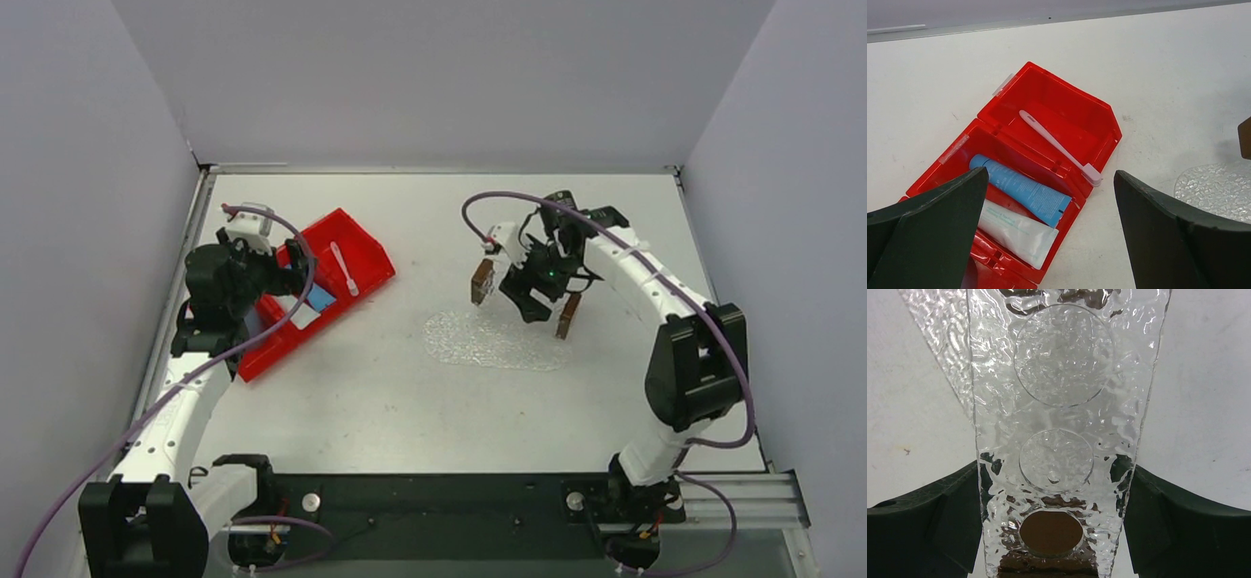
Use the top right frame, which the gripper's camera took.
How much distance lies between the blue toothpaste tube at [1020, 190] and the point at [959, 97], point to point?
~8.2 inches

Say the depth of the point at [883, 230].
~2.5 inches

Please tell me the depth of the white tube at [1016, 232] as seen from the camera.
~11.0 inches

